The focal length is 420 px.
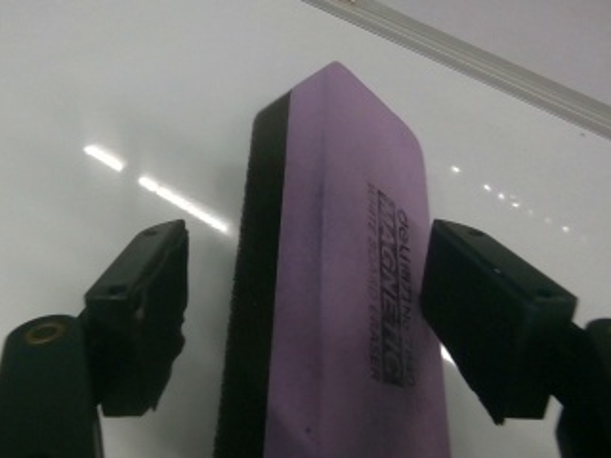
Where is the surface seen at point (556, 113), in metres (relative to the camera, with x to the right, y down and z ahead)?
(0.107, -0.049, 0.188)

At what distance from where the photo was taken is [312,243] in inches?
3.25

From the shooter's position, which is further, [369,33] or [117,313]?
[369,33]

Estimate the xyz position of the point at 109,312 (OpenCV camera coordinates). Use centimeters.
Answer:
(-3.1, 1.3, 6.3)

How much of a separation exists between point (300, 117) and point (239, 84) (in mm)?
82

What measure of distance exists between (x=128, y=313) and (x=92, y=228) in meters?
0.079

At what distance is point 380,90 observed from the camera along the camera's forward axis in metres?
0.176

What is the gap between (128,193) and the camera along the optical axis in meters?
0.136

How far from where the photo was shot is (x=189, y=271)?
0.129m

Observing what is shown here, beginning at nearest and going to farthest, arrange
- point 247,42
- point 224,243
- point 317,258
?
point 317,258 < point 224,243 < point 247,42

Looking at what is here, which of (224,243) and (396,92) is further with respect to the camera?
(396,92)

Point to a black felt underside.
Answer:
(256, 266)

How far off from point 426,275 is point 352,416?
37mm

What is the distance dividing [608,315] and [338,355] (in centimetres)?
12.3

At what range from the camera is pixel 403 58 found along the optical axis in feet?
0.609

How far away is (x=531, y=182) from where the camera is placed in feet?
0.559

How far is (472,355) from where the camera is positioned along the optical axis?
0.264 feet

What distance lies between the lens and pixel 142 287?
67mm
